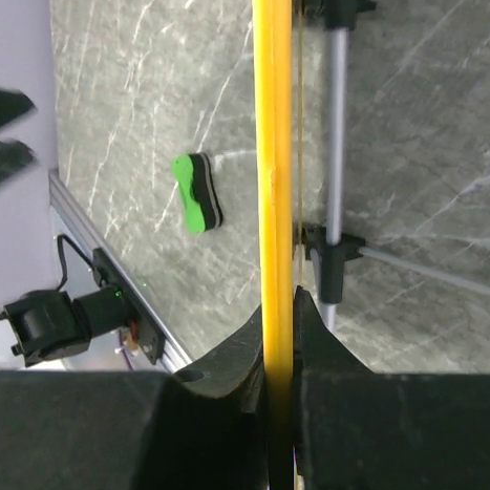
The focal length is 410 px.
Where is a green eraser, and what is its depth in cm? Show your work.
Pixel: (190, 169)
Opposite edges: (188, 155), (206, 230)
Span in the image = √((206 − 188)² + (230 − 155)²) = 77 px
Real span ≈ 7.0 cm
Distance from the camera = focal length × real span / span in the image = 410 × 7.0 / 77 = 37.3 cm
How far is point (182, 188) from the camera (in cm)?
38.6
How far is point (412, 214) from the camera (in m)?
0.250
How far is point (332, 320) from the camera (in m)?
0.316
